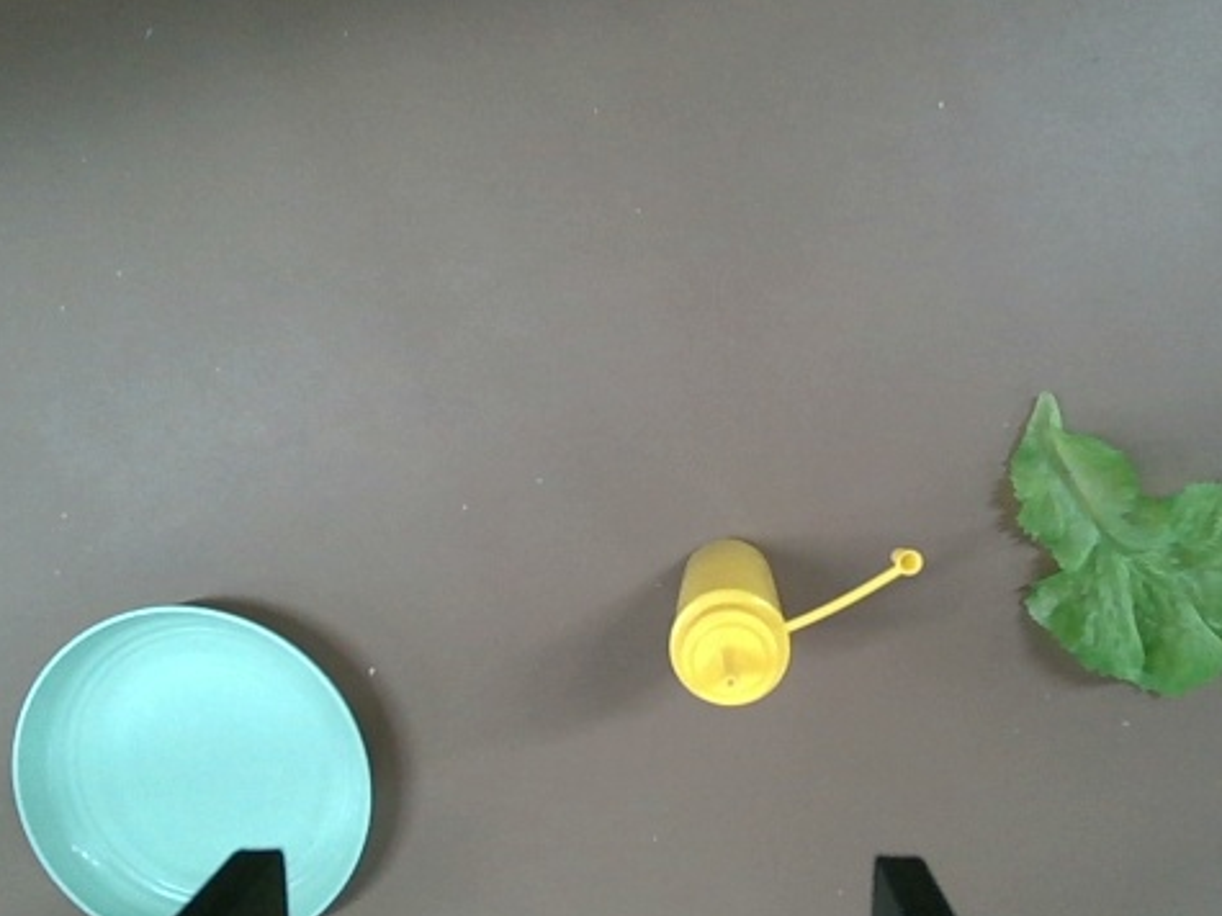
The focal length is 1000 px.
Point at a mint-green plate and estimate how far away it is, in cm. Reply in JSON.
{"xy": [181, 742], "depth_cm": 55.0}
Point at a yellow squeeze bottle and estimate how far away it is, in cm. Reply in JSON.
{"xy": [731, 634], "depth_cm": 38.1}
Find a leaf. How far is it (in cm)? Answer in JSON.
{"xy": [1158, 587], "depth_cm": 51.0}
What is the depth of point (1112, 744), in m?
0.533
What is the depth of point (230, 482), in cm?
53.8
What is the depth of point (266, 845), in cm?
55.6
